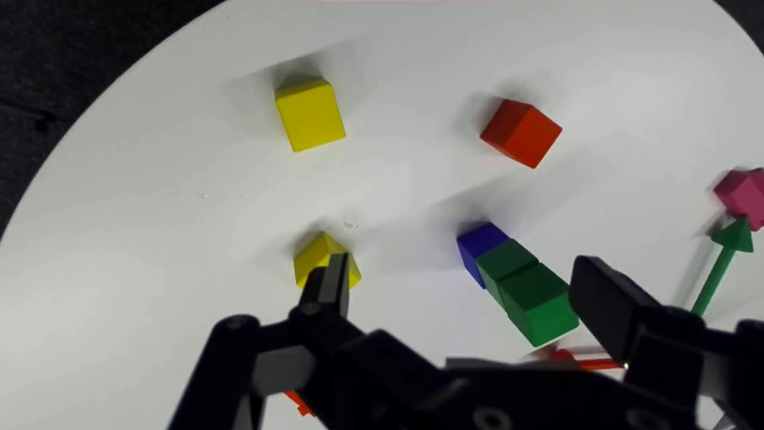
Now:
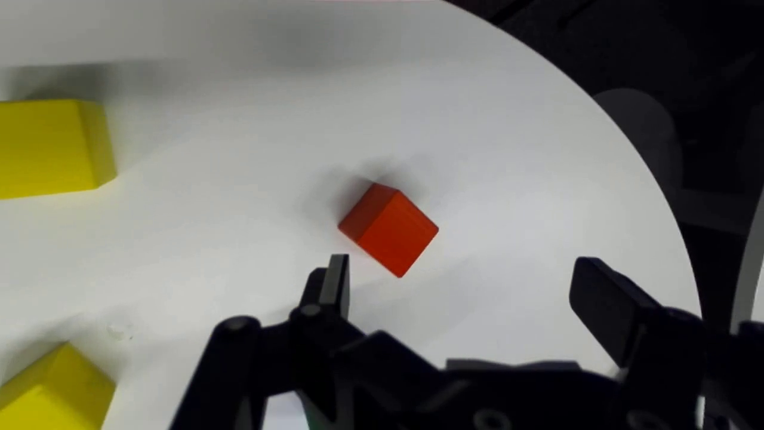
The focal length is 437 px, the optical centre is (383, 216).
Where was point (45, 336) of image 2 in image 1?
[311, 229]
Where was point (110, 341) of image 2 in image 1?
[345, 230]
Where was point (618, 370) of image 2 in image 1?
[714, 223]
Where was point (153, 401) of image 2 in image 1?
[373, 264]
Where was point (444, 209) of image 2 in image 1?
[561, 111]
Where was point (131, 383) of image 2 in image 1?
[360, 254]
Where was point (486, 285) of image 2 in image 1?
[596, 166]
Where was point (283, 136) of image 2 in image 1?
[439, 76]
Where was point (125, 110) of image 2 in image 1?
[338, 78]
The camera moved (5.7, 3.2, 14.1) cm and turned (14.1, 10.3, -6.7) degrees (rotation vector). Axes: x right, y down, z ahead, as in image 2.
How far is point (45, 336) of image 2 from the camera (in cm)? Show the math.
In image 1: (311, 229)
Lens distortion: small
Corrected for the turn = (311, 229) rotated by (-14.1, -10.3, 6.7) degrees = (215, 329)
Parallax in x = 215 − 45 = 170 px
Pixels from centre = 215 − 383 = -168 px
Depth = (focal length × move right − pixels from centre × move ahead) / parallax = (437 × 5.7 − (-168) × 14.1) / 170 = (2490.9 − (-2368.8)) / 170 = 4859.7 / 170 = 28.6 cm
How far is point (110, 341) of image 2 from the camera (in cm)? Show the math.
In image 1: (345, 230)
Lens distortion: small
Corrected for the turn = (345, 230) rotated by (-14.1, -10.3, 6.7) degrees = (252, 333)
Parallax in x = 252 − 110 = 142 px
Pixels from centre = 252 − 383 = -131 px
Depth = (focal length × move right − pixels from centre × move ahead) / parallax = (437 × 5.7 − (-131) × 14.1) / 142 = (2490.9 − (-1847.1)) / 142 = 4338 / 142 = 30.5 cm
